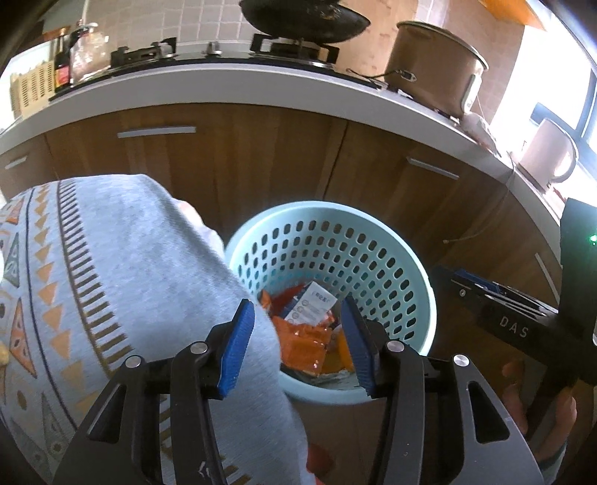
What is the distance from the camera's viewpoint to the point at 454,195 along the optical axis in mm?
432

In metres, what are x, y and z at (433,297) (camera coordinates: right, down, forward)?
(0.177, 0.066, 0.259)

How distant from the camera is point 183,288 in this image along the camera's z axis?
155mm

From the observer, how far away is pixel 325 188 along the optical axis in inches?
16.07

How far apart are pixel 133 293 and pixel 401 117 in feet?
1.295

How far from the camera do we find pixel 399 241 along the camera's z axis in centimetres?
31.5

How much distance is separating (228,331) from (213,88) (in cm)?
29.8

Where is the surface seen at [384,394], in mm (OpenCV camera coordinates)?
(30, 51, 63)

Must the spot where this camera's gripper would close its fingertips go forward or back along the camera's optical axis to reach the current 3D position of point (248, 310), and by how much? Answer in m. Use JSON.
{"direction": "back", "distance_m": 0.022}

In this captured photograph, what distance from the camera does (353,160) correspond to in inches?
14.31

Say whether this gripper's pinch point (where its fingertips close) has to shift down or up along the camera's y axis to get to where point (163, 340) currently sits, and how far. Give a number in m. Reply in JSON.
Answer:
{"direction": "down", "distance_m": 0.029}

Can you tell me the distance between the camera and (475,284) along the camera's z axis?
128 mm

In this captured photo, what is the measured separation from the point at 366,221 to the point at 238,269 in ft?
0.648

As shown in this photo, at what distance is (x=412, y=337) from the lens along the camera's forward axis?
248 millimetres

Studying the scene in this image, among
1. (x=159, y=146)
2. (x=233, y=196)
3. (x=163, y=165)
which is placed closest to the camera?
(x=159, y=146)

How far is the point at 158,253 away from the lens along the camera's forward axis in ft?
0.542

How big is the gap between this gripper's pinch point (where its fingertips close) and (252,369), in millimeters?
55

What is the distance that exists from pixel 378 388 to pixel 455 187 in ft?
1.676

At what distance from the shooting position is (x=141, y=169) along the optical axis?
1.048ft

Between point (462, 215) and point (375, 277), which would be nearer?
point (375, 277)

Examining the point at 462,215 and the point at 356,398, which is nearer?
the point at 356,398

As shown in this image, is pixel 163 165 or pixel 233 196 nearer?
pixel 163 165

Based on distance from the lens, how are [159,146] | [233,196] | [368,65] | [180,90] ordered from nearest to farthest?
[180,90] < [159,146] < [233,196] < [368,65]

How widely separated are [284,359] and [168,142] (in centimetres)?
38.6

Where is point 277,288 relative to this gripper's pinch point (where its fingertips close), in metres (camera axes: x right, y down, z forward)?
(-0.040, 0.042, 0.288)

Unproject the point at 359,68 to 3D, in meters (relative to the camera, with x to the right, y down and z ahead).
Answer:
(0.211, -0.624, 0.598)

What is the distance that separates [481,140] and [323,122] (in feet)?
1.067
